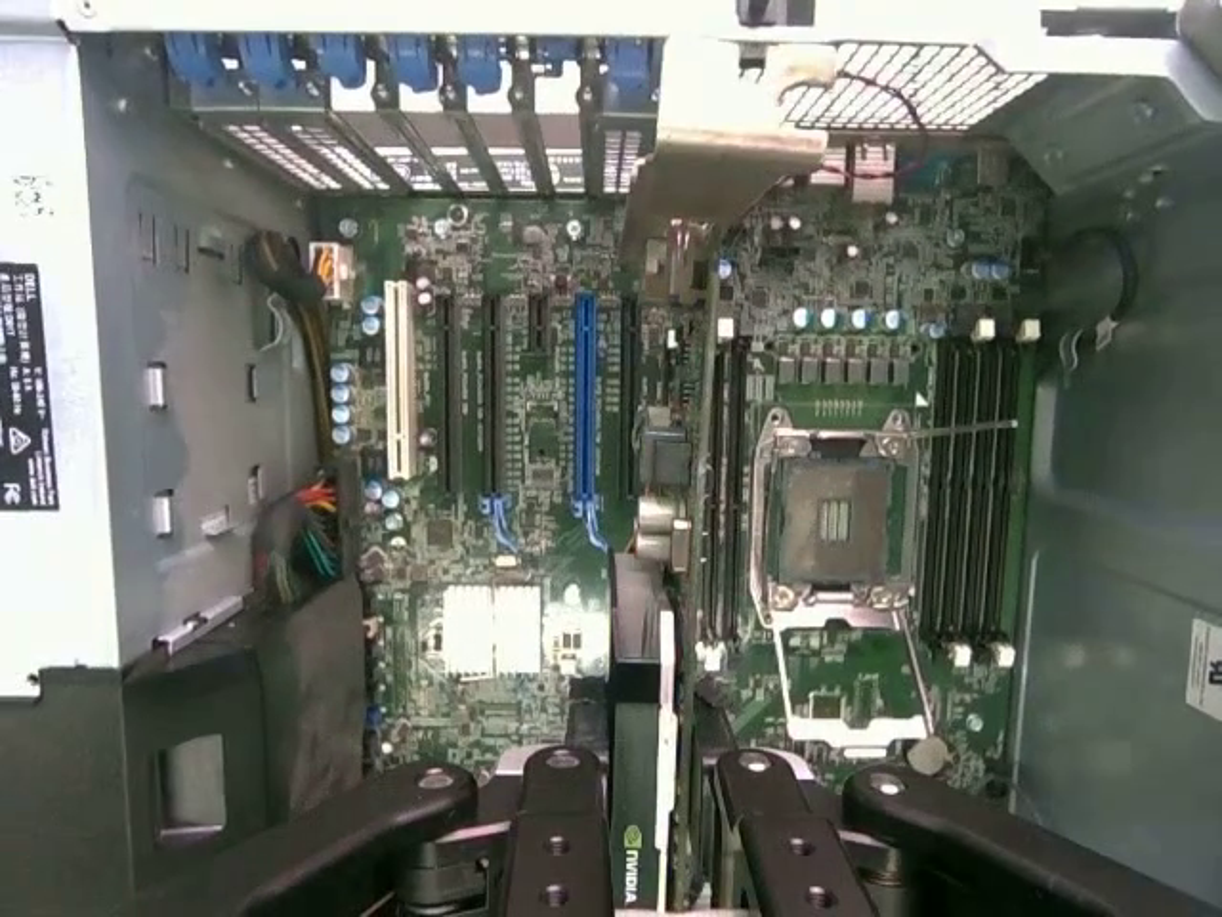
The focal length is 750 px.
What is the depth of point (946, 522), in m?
0.35
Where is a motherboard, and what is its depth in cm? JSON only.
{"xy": [799, 434], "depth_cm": 34.1}
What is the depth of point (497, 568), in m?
0.35
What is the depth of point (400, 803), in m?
0.09
